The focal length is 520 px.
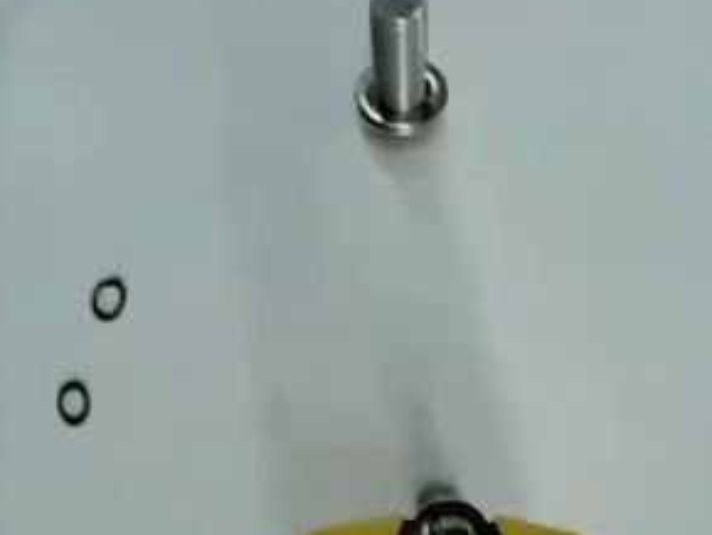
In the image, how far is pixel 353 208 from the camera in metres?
0.204

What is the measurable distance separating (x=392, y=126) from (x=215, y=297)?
0.309 feet

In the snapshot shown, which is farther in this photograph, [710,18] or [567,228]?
[710,18]

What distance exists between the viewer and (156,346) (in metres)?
0.195

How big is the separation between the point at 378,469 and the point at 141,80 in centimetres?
21.3

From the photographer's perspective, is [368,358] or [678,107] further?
[678,107]

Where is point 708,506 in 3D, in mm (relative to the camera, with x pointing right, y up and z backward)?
(133, -92, -152)

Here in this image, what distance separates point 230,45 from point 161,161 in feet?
0.225

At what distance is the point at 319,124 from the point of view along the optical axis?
219 millimetres

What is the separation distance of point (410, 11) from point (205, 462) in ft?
0.559

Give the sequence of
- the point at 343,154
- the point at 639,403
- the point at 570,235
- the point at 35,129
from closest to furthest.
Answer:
the point at 639,403
the point at 570,235
the point at 343,154
the point at 35,129

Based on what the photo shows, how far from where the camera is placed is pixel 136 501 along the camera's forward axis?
0.581 feet

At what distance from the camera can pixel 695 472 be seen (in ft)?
0.517

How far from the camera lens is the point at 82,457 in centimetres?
18.4

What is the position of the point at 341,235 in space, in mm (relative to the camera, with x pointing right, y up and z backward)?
(-6, 12, -201)

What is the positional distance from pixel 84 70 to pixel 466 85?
8.04 inches

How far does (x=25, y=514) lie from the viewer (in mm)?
179

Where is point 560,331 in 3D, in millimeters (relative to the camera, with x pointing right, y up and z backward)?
(75, -23, -181)

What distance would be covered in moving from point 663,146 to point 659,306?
76 mm

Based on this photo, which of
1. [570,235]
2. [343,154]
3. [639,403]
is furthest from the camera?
[343,154]

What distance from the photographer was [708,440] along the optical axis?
0.527 ft

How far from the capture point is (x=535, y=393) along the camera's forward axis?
6.89 inches

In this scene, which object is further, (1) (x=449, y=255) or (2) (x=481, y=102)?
(2) (x=481, y=102)
